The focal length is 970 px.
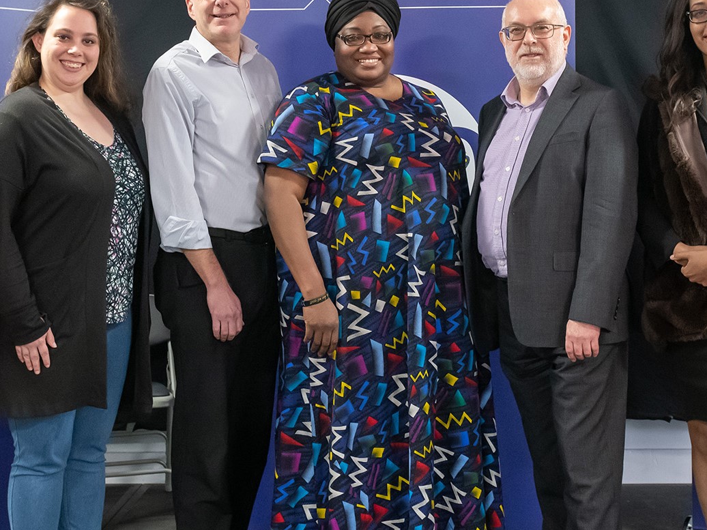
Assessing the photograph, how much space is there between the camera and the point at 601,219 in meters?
2.51

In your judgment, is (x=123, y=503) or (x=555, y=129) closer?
(x=555, y=129)

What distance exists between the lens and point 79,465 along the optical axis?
2.79 meters

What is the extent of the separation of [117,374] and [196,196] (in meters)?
0.56

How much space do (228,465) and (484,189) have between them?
3.60ft

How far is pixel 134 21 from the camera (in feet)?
14.2

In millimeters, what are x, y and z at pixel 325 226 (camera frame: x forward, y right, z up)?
(2682, -78, 105)

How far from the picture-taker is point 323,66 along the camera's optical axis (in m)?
3.50

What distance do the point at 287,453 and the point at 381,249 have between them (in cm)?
65

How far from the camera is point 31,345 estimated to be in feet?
8.33

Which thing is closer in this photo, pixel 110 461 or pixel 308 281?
pixel 308 281

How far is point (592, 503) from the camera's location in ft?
8.42

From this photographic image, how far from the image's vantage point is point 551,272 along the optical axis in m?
2.57

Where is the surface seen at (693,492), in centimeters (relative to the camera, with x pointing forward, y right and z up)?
(366, 130, -87)

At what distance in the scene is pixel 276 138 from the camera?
8.68 feet

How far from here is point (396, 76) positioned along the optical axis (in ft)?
9.42

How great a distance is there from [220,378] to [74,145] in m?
0.76

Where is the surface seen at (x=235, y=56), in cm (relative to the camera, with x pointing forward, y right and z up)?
(286, -35, 61)

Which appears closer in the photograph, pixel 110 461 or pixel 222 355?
pixel 222 355

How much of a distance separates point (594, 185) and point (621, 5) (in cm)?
189

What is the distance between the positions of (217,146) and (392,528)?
119cm
